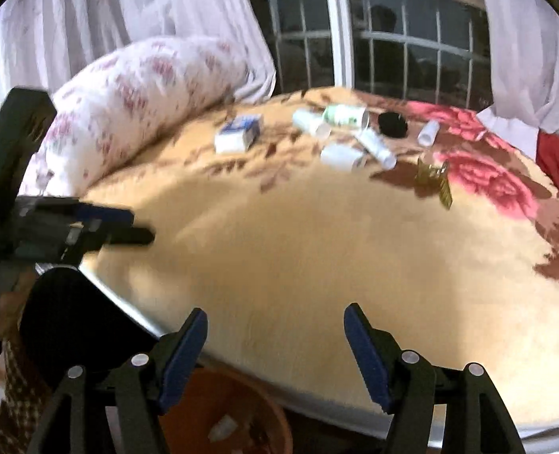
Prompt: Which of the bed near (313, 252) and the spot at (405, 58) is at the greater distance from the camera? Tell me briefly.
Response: The spot at (405, 58), by depth.

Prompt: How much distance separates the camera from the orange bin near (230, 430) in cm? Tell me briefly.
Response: About 38.7 centimeters.

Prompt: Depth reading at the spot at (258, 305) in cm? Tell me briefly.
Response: About 14.7 centimeters.

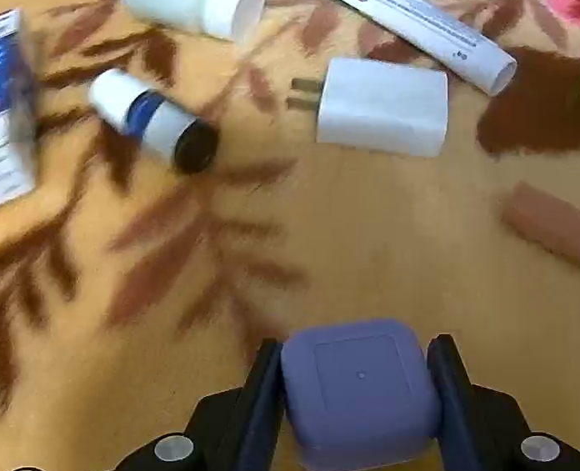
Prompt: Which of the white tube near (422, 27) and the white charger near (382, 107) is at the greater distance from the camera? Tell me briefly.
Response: The white tube, by depth.

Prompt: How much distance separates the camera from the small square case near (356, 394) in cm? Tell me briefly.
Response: About 9.8 centimeters.

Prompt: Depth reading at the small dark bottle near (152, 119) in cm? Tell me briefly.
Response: About 19.2 centimeters.

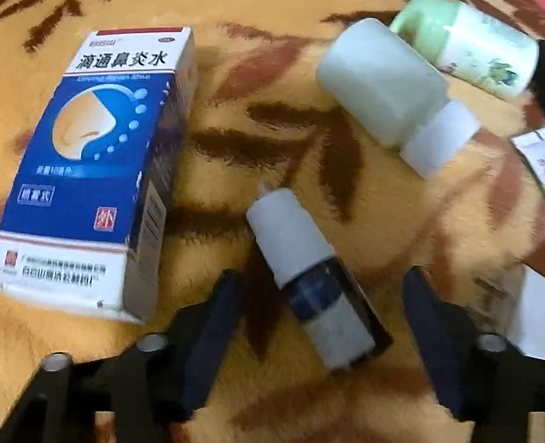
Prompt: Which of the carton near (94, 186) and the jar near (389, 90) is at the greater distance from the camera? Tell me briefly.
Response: The jar, by depth.

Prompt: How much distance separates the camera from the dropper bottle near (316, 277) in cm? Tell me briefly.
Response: About 10.4 centimeters.

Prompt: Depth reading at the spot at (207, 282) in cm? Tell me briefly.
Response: About 11.7 centimeters.

